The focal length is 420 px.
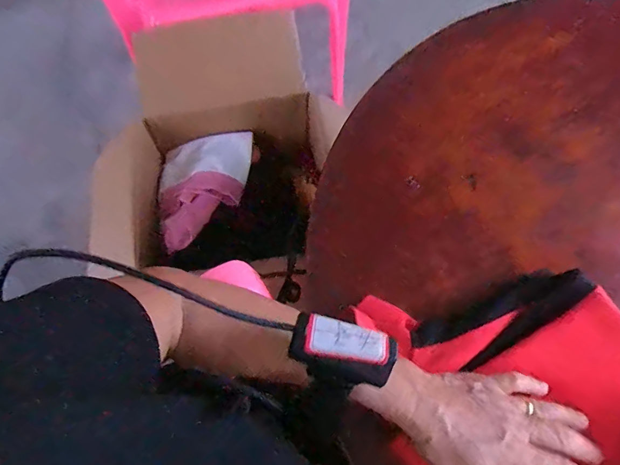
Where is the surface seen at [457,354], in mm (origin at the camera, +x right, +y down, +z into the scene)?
(128, 108, 377)

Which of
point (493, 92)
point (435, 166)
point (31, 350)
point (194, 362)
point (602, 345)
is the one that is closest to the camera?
point (31, 350)

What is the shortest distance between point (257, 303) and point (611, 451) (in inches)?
12.01

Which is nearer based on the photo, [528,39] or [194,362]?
[194,362]

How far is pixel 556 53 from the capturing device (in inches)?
22.06

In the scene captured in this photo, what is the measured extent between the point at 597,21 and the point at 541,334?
441mm

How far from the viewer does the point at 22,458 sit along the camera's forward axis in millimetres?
229

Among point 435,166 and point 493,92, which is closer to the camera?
point 435,166

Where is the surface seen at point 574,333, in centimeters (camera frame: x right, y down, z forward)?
(22.3, 8.5, 37.0)

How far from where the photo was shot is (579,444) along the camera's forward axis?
0.333m

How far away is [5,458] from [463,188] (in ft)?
1.500

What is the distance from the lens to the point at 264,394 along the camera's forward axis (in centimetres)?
32.4

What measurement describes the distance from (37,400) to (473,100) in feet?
1.743

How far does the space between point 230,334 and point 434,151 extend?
31.4 centimetres

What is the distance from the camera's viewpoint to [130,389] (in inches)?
10.75

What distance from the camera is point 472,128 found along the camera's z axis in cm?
50.8

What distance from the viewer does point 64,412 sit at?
24.5 centimetres

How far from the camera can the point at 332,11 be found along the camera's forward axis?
0.896m

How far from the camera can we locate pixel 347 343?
0.286 m

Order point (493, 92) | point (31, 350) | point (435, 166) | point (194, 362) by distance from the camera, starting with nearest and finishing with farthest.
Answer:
point (31, 350) → point (194, 362) → point (435, 166) → point (493, 92)

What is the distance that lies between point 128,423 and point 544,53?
62.7 centimetres

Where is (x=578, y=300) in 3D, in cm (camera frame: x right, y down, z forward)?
(23.5, 6.0, 38.3)

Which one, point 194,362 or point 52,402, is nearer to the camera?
point 52,402
